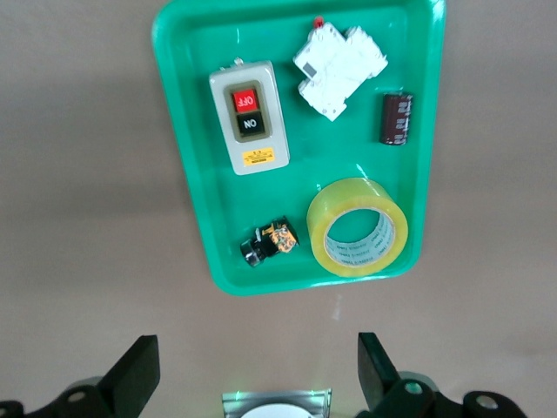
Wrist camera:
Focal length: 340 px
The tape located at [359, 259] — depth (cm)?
41.5 cm
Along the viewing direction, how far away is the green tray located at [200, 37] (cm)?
31.7 cm
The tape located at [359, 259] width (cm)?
10.5 cm
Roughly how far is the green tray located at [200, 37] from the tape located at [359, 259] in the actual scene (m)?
0.298 m
